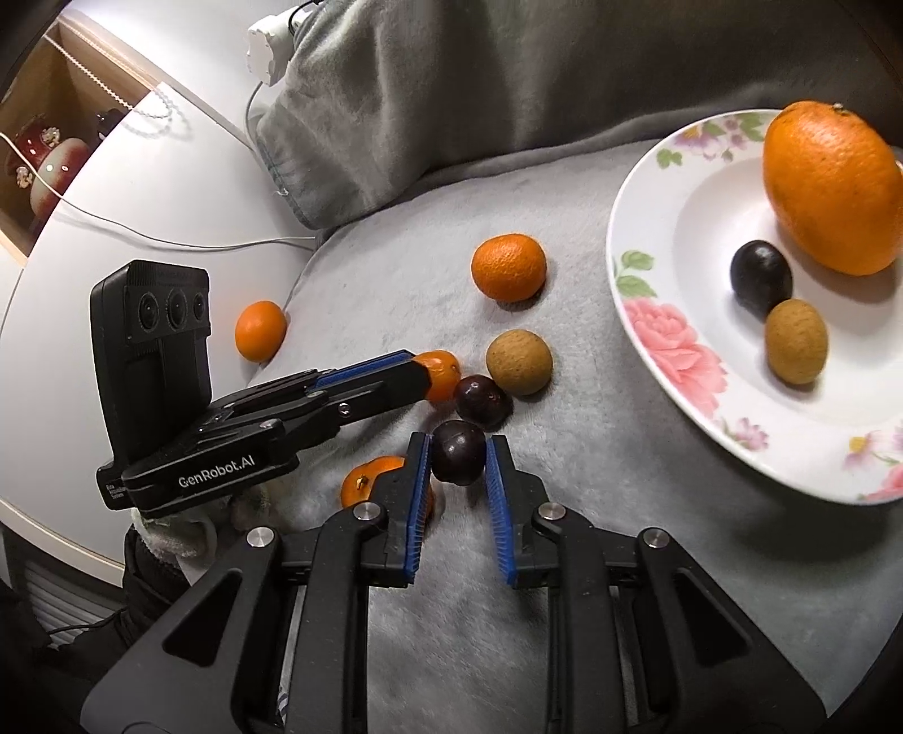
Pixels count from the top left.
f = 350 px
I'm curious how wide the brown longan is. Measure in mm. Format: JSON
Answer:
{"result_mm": 26}
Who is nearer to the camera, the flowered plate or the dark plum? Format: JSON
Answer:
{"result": "flowered plate"}
